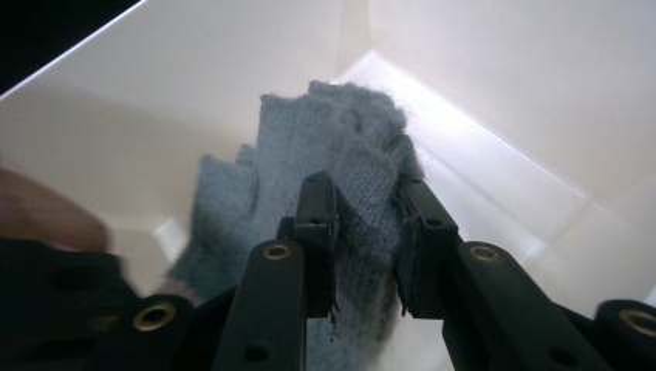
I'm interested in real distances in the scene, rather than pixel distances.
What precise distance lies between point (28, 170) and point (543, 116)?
0.29 meters

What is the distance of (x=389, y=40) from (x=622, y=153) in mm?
174

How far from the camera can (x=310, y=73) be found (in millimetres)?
265

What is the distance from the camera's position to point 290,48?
0.770 ft

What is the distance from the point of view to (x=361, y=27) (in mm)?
268

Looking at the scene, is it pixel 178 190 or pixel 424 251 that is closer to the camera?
pixel 424 251

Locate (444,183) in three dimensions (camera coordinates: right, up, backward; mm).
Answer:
(84, 1, -240)

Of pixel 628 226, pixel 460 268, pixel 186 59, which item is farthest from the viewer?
pixel 628 226

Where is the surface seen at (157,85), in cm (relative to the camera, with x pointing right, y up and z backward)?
(-9.5, 5.6, -18.7)

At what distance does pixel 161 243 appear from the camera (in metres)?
0.25

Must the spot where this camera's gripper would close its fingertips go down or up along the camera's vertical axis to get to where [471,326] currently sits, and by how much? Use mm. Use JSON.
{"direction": "down", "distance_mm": 19}

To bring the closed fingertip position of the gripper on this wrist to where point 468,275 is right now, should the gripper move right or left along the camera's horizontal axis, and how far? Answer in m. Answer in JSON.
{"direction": "right", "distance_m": 0.018}

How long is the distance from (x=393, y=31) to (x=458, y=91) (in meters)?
0.07

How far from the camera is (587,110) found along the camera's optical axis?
182 millimetres

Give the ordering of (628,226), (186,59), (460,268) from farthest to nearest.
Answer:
(628,226) > (186,59) > (460,268)

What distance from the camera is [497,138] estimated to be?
0.810ft

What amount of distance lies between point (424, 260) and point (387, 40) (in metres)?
0.24

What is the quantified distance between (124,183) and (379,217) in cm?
19.0

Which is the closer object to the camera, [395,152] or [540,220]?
[395,152]

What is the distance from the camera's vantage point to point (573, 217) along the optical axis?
0.719 ft

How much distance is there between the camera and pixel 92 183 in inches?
7.80

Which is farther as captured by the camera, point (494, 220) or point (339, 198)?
point (494, 220)

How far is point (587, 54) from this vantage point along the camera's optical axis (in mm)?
162

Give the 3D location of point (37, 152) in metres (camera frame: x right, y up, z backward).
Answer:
(-0.145, 0.016, -0.167)

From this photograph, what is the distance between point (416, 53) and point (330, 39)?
67 millimetres

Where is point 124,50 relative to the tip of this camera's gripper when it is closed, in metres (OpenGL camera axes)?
(-0.109, 0.073, -0.052)

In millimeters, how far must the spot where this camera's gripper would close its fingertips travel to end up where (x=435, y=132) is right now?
169
